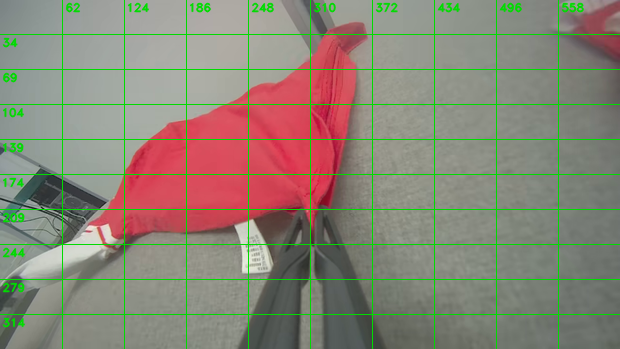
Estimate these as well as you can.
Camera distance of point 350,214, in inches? Around 4.6 inches.
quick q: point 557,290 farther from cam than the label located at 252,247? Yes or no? No.
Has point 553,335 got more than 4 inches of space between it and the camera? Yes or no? No.
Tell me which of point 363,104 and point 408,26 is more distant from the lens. Point 408,26.
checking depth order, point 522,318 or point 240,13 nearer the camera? Point 522,318.
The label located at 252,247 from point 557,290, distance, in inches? Around 5.0 inches.
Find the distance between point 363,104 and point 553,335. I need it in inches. Around 6.0 inches.
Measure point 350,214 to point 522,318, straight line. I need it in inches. Around 2.8 inches.
